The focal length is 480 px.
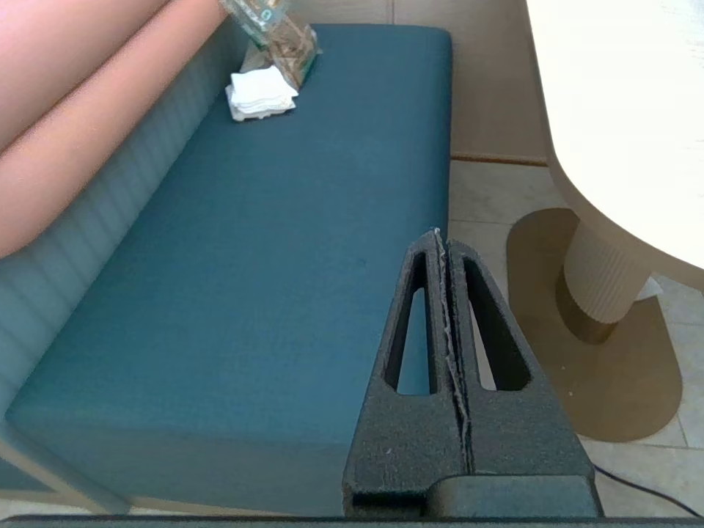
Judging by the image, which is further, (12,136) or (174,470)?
(174,470)

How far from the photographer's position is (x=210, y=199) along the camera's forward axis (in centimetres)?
87.3

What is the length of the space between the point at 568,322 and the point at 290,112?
32.15 inches

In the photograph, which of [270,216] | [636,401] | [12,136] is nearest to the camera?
[12,136]

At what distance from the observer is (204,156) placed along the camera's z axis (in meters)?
0.97

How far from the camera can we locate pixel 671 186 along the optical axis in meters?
0.37

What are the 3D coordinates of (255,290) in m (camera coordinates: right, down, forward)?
(-0.139, 0.039, 0.715)

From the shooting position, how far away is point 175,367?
2.097 feet

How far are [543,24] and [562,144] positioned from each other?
0.28 metres

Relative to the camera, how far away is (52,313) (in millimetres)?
692

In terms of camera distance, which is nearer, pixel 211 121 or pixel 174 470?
pixel 174 470

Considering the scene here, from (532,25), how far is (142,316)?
660 mm

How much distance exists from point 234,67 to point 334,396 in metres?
0.91

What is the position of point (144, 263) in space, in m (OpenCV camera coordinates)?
(-0.323, 0.000, 0.775)

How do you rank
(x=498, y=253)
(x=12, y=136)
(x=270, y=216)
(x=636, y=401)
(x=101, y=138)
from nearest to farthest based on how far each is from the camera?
(x=12, y=136) < (x=101, y=138) < (x=270, y=216) < (x=636, y=401) < (x=498, y=253)

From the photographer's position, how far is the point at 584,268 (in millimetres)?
976

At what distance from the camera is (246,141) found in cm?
99.5

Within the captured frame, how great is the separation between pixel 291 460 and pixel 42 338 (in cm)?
38.0

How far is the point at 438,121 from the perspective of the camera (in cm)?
102.7

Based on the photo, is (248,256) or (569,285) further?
(569,285)

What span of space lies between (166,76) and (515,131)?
1188 millimetres

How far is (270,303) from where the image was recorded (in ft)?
2.29

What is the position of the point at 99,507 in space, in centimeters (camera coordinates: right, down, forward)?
(-42.7, 41.4, 83.7)
